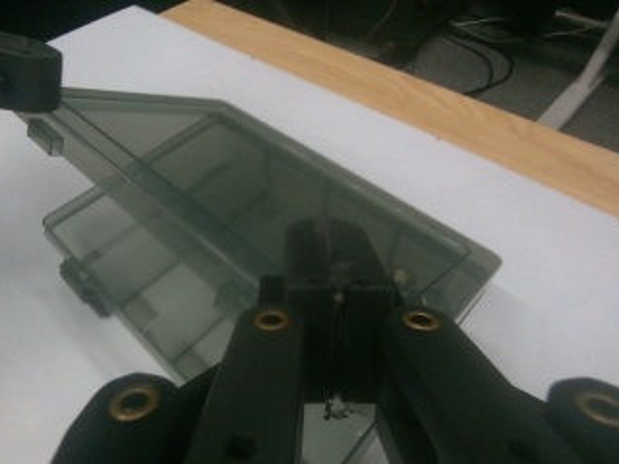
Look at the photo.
Q: closest to cam between point (4, 178) and point (331, 350)? Reply in plain English.
A: In this photo, of point (4, 178) and point (331, 350), the one closer to the camera is point (331, 350).
Q: I'm wondering how far point (91, 140) is from point (339, 101). I need it in cm. Reply in plain English.
A: The real-world distance between point (339, 101) and point (91, 140) is approximately 23.1 cm.
Q: what depth is point (91, 140) at
I need it in cm. Reply in plain English.
A: The image puts point (91, 140) at a depth of 17.6 cm.
Q: Is point (293, 368) farther from the camera than point (339, 101), or is it the other way around? Reply in plain English.
A: Of the two, point (293, 368) and point (339, 101), the farther is point (339, 101).
Q: Camera-to-point (610, 31) range, in cm? Reply in plain English.
A: Point (610, 31) appears at a camera distance of 129.5 cm.
Q: From this vantage point, how far off is point (563, 86), in cm? Reply in plain English.
A: The estimated depth of point (563, 86) from the camera is 147.0 cm.
